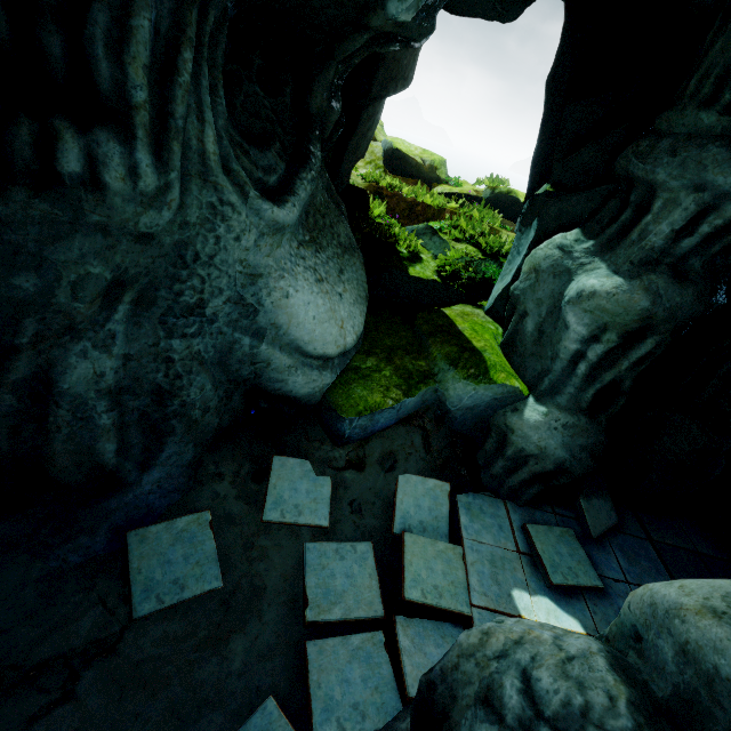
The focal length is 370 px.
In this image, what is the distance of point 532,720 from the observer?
1512mm

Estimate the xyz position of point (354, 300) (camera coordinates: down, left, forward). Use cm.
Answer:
(-86, 14, 487)

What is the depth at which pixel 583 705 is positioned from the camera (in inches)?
57.3

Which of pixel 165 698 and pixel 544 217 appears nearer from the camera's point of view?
pixel 165 698

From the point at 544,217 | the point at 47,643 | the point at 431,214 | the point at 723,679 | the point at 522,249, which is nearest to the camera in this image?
the point at 723,679

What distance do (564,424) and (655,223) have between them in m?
2.54

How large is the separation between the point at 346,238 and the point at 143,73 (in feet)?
10.2

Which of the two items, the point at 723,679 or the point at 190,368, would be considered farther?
the point at 190,368

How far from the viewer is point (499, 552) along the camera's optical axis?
15.3 ft

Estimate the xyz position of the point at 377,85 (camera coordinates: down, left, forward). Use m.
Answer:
(-5.32, -0.23, 6.93)

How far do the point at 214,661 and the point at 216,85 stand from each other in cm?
507

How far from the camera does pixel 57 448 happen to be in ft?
10.2

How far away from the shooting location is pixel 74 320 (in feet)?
9.12

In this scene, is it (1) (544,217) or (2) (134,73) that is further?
(1) (544,217)

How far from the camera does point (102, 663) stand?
3059 millimetres

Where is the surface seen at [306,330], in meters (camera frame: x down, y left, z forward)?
(-0.39, 0.66, 4.09)

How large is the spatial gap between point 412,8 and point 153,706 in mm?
5817

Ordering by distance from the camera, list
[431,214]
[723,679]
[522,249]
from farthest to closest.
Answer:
[431,214], [522,249], [723,679]

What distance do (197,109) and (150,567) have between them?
4095mm

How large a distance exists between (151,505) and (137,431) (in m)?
0.84

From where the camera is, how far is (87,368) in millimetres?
3039

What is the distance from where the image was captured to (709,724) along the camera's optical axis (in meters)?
1.36

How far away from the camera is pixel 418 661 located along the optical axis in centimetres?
346
